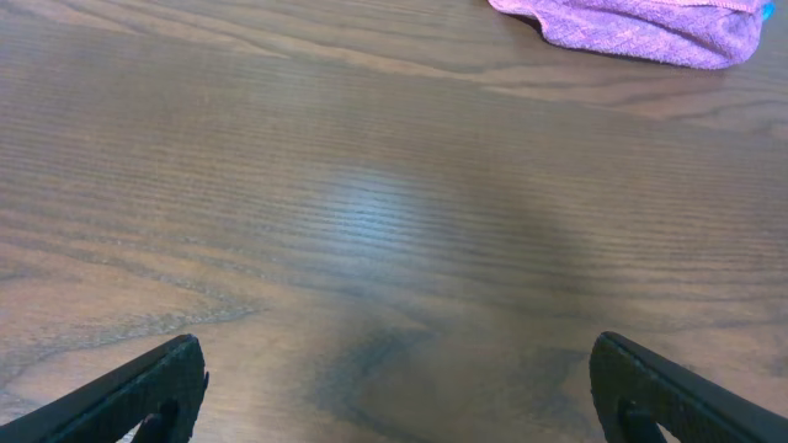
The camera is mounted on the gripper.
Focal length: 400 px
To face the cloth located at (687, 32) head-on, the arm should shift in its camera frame up.
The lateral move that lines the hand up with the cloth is 23.9cm to the right.
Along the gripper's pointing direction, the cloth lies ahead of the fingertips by 28.4cm.
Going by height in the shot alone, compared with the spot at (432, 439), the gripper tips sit higher.
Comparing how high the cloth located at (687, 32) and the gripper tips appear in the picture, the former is higher.
